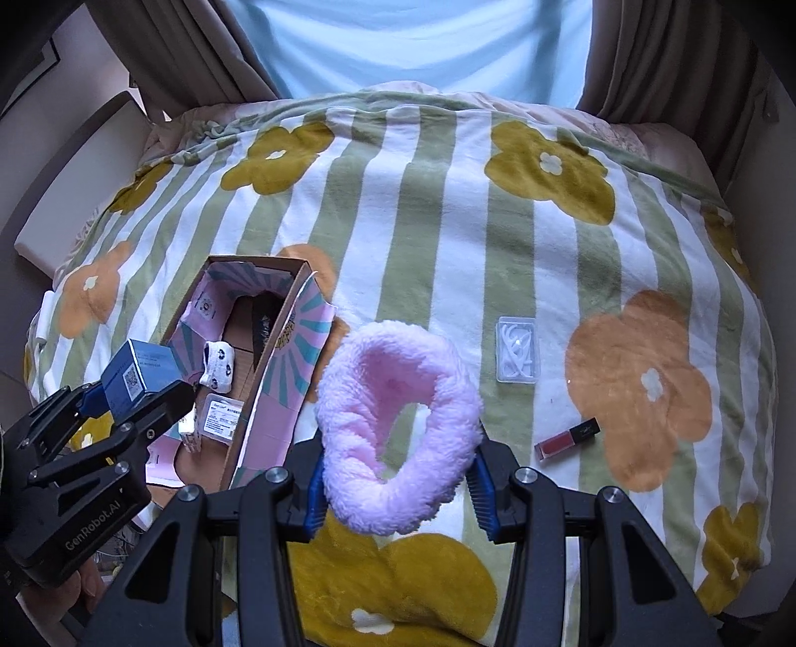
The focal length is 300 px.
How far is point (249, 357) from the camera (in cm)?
38.6
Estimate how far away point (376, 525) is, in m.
0.073
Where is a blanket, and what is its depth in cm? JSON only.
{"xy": [441, 214], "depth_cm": 42.6}
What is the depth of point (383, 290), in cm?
41.2
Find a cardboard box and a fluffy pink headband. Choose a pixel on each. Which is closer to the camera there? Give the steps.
Cardboard box: at (214, 311), depth ~ 37.6 cm
Fluffy pink headband: at (388, 365), depth ~ 10.0 cm
Comparison: 10.0 < 37.6
Closer: fluffy pink headband
